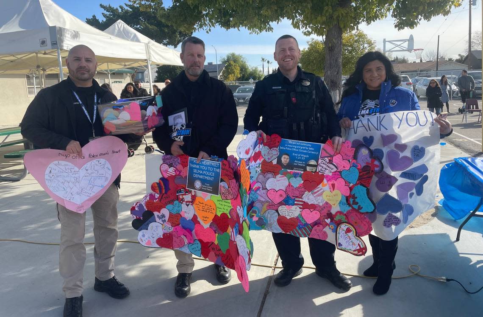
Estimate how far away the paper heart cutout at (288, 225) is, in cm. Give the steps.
Edge pixels: (277, 222), (298, 222)
Physical size ≈ 16.4 cm
Size in pixels = 298 - 277 = 21 px
Focal length ≈ 340 px
Distance = focal length · physical size / size in pixels = 340 · 16.4 / 21 = 265.5 cm
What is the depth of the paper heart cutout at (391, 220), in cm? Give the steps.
Edge pixels: (384, 218), (397, 225)
Physical size ≈ 11.0 cm
Size in pixels = √((397 - 384)² + (225 - 218)²) = 15 px
Distance = focal length · physical size / size in pixels = 340 · 11.0 / 15 = 249.3 cm
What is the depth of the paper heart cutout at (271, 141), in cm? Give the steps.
Edge pixels: (263, 141), (280, 141)
Physical size ≈ 13.1 cm
Size in pixels = 280 - 263 = 17 px
Distance = focal length · physical size / size in pixels = 340 · 13.1 / 17 = 262.0 cm
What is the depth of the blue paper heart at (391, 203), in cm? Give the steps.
Edge pixels: (375, 204), (402, 204)
Physical size ≈ 19.8 cm
Size in pixels = 402 - 375 = 27 px
Distance = focal length · physical size / size in pixels = 340 · 19.8 / 27 = 249.3 cm
